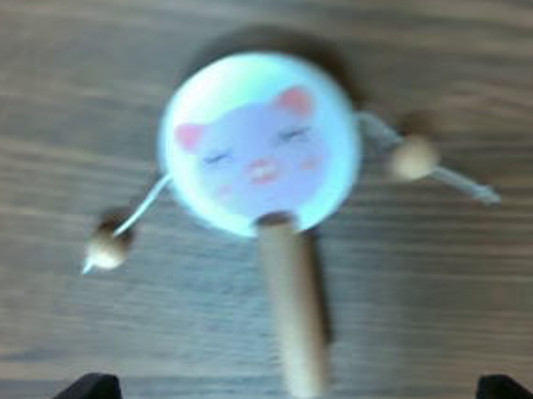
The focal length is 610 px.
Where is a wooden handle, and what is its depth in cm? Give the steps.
Location: (286, 250)
Edge pixels: (273, 309), (319, 302)
Size in pixels = √((319 - 273)² + (309 - 302)²) = 47 px
Real size ≈ 1.3 cm
Depth = focal length · real size / size in pixels = 610 · 1.3 / 47 = 16.9 cm
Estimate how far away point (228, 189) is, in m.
0.160
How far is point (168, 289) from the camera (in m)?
0.189
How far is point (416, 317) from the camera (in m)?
0.187
